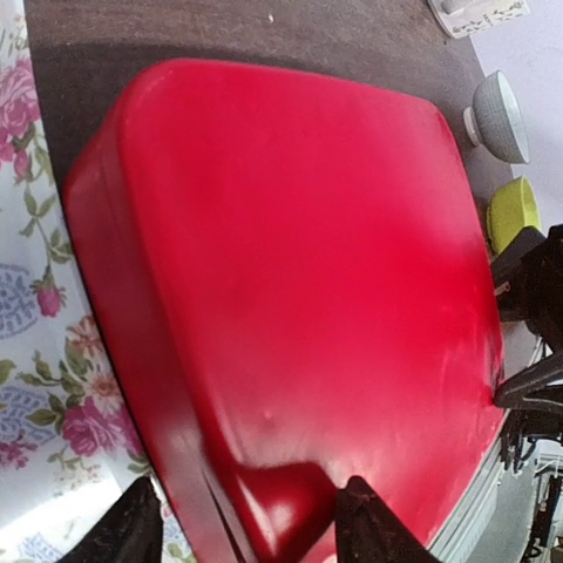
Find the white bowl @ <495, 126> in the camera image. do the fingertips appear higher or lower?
lower
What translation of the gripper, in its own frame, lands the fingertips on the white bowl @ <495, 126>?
25.8 cm to the right; 10.9 cm up; 31.2 cm forward
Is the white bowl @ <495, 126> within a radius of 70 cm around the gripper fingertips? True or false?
true
